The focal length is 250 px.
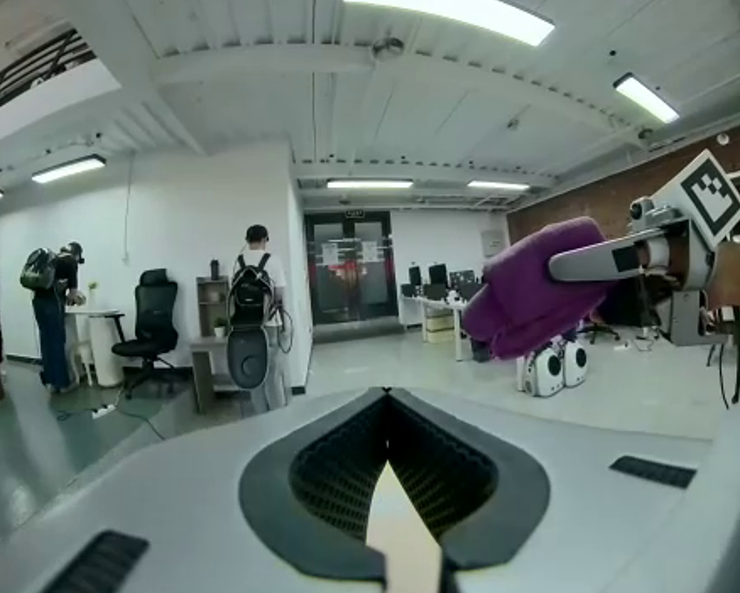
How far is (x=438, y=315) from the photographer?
4.018 metres

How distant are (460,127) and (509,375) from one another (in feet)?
9.137

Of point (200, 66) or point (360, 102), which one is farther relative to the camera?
point (360, 102)

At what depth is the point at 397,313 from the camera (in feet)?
16.034

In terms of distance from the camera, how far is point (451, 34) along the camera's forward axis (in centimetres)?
116.3

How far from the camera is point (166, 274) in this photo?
2212mm

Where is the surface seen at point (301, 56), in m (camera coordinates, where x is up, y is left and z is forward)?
(1.565, 0.487, 1.235)

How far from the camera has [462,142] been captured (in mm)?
2756

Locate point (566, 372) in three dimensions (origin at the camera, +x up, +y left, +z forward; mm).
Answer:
(-694, -1647, 1807)

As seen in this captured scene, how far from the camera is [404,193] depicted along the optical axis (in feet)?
13.438

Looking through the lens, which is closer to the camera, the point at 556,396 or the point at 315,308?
the point at 556,396

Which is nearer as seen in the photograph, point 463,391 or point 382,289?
point 463,391

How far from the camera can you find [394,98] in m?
1.905

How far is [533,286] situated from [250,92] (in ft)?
8.132

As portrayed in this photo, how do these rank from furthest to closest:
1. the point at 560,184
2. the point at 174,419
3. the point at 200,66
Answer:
1. the point at 560,184
2. the point at 174,419
3. the point at 200,66

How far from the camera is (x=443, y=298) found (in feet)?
11.298

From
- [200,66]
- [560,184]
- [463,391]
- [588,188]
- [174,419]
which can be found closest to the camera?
[200,66]

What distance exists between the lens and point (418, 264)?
469.7cm

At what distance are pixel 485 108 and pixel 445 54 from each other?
912mm

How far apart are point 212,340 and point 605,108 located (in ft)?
15.619

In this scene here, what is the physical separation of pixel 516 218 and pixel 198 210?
18.874ft

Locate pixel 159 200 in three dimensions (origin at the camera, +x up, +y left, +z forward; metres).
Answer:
(0.945, 2.247, 2.169)

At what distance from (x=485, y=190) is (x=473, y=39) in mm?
3222
